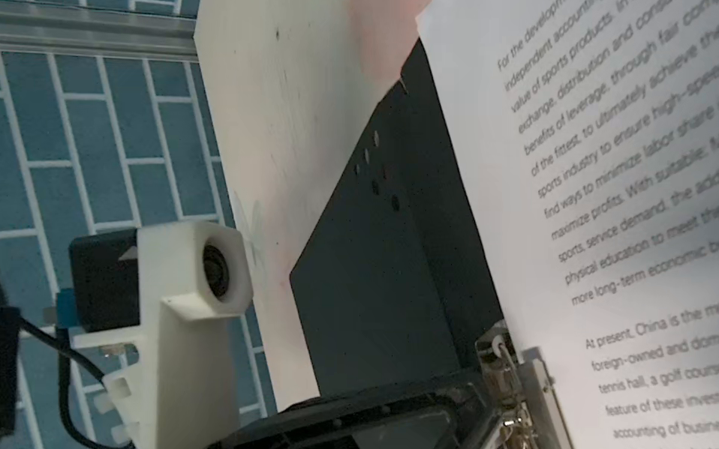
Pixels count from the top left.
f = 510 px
Give me the range from the camera to the point at (444, 212). A rough figure will do. around 8 inches
What is the distance between the camera and the point at (167, 182)? A rough figure will do. around 26 inches
Tell me which of the point at (306, 83) and the point at (165, 242) sits nearer to the lens. the point at (165, 242)
Depth of the point at (409, 287) from the viewer? A rough figure will do. around 9 inches
depth from camera for the point at (121, 169)
A rough figure will do. around 25 inches
What's the camera depth reading for the point at (60, 193)? A rough figure will do. around 24 inches
The point at (165, 242) to the point at (306, 83), how far? A rough figure will do. around 7 inches
